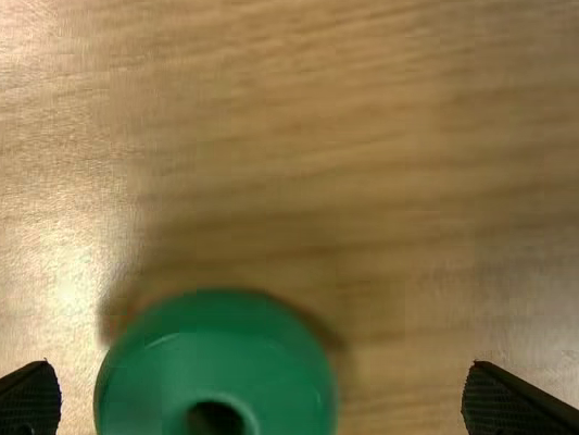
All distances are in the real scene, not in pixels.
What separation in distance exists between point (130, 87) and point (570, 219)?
0.11 meters

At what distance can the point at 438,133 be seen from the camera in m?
0.10

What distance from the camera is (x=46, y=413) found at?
8.5cm

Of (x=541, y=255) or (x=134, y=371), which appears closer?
(x=134, y=371)

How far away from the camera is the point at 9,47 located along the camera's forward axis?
0.309ft

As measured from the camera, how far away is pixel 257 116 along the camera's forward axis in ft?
0.33

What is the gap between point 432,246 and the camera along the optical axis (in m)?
0.11

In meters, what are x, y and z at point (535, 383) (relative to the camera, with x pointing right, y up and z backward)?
(0.067, -0.045, -0.117)

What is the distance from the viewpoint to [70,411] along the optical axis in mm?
112

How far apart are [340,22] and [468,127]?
0.04 m

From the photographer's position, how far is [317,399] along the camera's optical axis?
0.09 metres

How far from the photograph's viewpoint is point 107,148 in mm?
100

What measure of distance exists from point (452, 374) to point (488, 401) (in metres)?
0.03

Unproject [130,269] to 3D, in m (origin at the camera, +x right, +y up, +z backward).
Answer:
(-0.041, -0.013, -0.105)

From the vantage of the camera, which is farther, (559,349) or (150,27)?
(559,349)

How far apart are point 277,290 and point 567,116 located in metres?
0.08

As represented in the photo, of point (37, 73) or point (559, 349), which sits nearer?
point (37, 73)

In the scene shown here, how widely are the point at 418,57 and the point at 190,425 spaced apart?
0.10m

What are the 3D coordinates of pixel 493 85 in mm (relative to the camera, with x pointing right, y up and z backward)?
(47, 31, -102)

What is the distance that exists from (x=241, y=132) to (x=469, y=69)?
0.06 meters

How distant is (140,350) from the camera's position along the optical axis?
0.09m
